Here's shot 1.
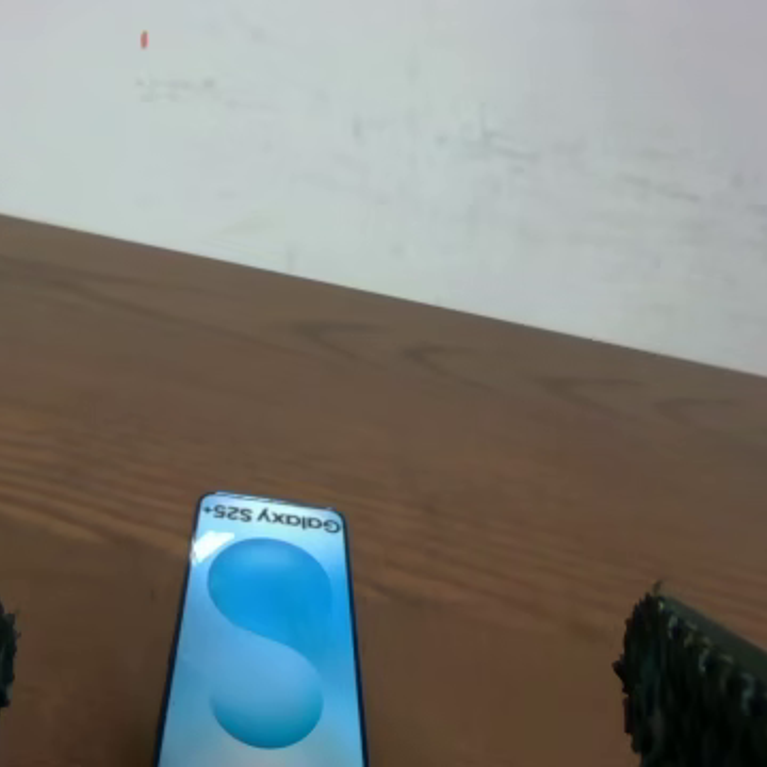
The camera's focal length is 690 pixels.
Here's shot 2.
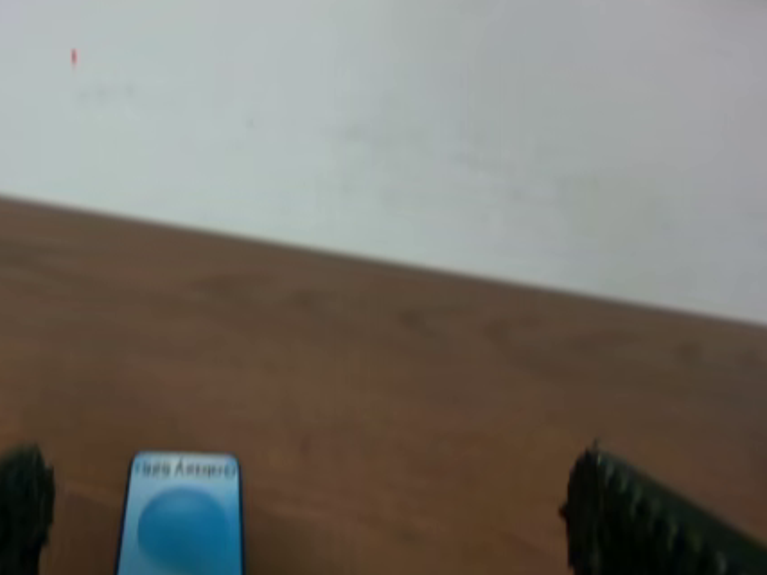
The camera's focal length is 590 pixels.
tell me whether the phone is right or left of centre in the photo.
left
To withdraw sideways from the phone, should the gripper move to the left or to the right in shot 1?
right
